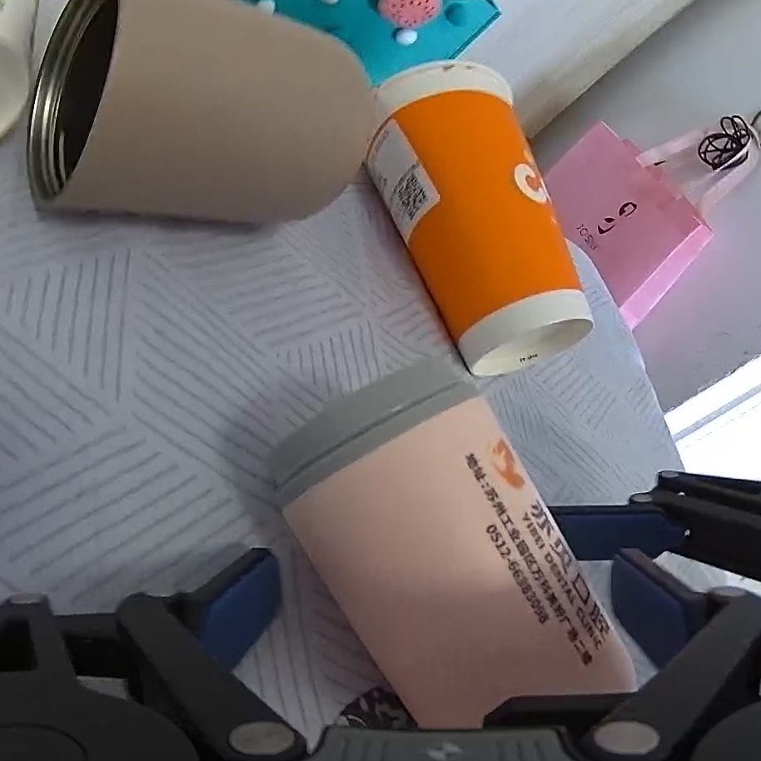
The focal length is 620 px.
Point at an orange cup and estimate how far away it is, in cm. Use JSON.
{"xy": [457, 179], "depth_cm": 24.6}
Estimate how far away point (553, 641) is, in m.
0.135
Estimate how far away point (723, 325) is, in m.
0.854
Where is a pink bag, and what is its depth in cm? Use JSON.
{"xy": [633, 212], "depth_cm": 92.1}
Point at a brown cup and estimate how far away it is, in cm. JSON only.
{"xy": [180, 100], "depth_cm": 13.3}
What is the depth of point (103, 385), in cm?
14.8
